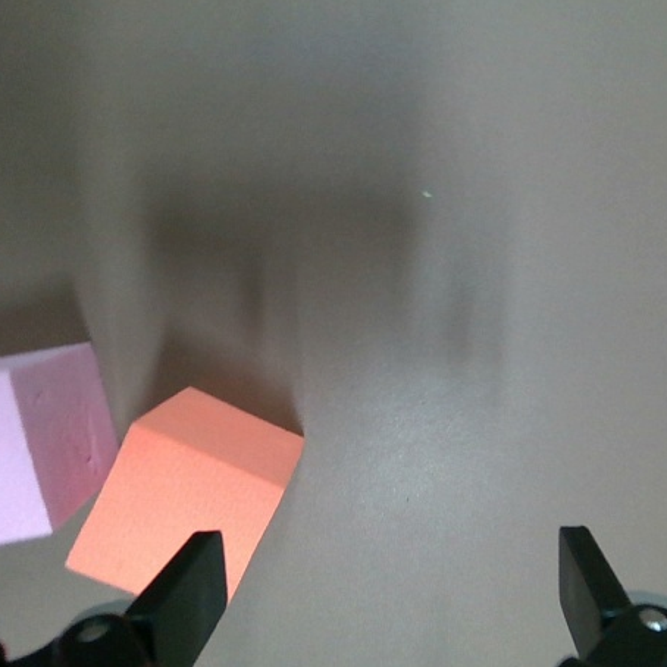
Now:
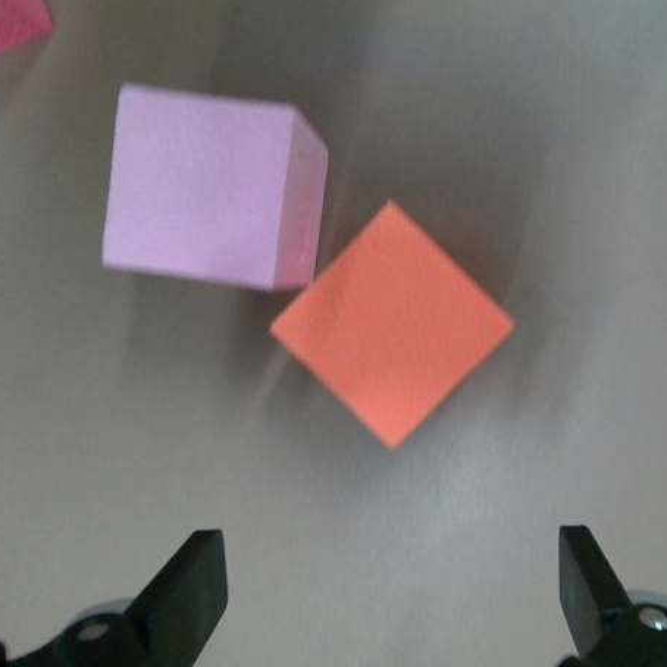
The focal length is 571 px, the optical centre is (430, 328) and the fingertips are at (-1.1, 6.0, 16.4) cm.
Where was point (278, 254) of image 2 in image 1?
[46, 500]
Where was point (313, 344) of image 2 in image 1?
[107, 565]
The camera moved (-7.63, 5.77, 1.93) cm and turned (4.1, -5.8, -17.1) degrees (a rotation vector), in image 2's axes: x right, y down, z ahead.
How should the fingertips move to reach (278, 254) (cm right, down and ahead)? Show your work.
Match in image 1: (46, 500)
Lens distortion: small
Corrected for the turn = (46, 500) rotated by (-4.1, 5.8, 17.1) degrees = (82, 425)
Parallax in x = 82 - 278 = -196 px
Pixels from centre = 82 - 430 = -348 px
Depth = (focal length * move right - pixels from centre * move ahead) / parallax = (571 * (-7.63) - (-348) * 1.93) / (-196) = (-4356.73 - (-671.64)) / (-196) = -3685.09 / (-196) = 18.8 cm
Right of the camera = (x - centre x) * depth / focal length = (278 - 430) * 18.8 / 571 = -5.0 cm
Down from the camera = (y - centre y) * depth / focal length = (254 - 328) * 18.8 / 571 = -2.4 cm
Offset = (right, down, depth) - fingertips = (-5.0, -2.4, 18.8) - (-1.1, 6.0, 16.4) = (-3.9, -8.4, 2.4) cm
Would closing now pinch that exact spot? no
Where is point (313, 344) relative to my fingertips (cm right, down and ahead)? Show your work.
Match in image 1: (107, 565)
Lens distortion: small
Corrected for the turn = (107, 565) rotated by (-4.1, 5.8, 17.1) degrees = (113, 504)
Parallax in x = 113 - 313 = -200 px
Pixels from centre = 113 - 430 = -317 px
Depth = (focal length * move right - pixels from centre * move ahead) / parallax = (571 * (-7.63) - (-317) * 1.93) / (-200) = (-4356.73 - (-611.81)) / (-200) = -3744.92 / (-200) = 18.7 cm
Right of the camera = (x - centre x) * depth / focal length = (313 - 430) * 18.7 / 571 = -3.8 cm
Down from the camera = (y - centre y) * depth / focal length = (344 - 328) * 18.7 / 571 = 0.5 cm
Offset = (right, down, depth) - fingertips = (-3.8, 0.5, 18.7) - (-1.1, 6.0, 16.4) = (-2.7, -5.5, 2.3) cm
Would closing now pinch that exact spot? no
